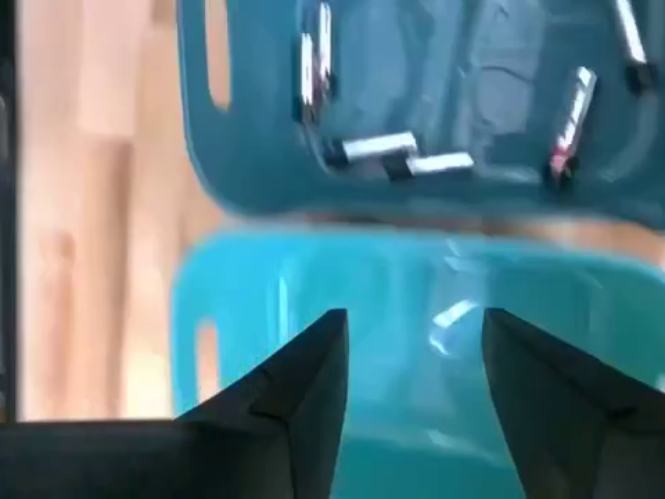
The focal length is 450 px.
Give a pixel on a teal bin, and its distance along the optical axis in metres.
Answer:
[427,348], 0.244 metres

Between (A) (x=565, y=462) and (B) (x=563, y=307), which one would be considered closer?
(A) (x=565, y=462)

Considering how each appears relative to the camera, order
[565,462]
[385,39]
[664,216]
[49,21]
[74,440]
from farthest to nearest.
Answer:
[49,21]
[385,39]
[664,216]
[565,462]
[74,440]

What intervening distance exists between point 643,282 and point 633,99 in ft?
0.332

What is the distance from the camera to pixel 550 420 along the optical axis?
70 millimetres

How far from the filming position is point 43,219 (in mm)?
332

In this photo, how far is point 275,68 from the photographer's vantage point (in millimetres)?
234

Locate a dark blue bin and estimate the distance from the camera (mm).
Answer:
(484, 125), 219 mm

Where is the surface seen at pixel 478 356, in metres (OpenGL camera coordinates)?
(0.079, -0.058, -0.234)

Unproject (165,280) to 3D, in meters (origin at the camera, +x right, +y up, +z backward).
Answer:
(-0.107, -0.020, -0.302)

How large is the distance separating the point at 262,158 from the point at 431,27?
107mm

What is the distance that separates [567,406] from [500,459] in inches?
7.97

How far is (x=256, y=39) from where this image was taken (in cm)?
22.2

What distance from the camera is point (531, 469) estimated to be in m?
0.077

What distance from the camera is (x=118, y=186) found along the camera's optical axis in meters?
0.305

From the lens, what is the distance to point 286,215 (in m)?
0.195

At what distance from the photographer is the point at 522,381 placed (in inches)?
3.13

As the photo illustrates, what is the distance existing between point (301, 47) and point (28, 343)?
295 mm

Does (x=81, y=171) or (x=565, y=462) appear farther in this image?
(x=81, y=171)
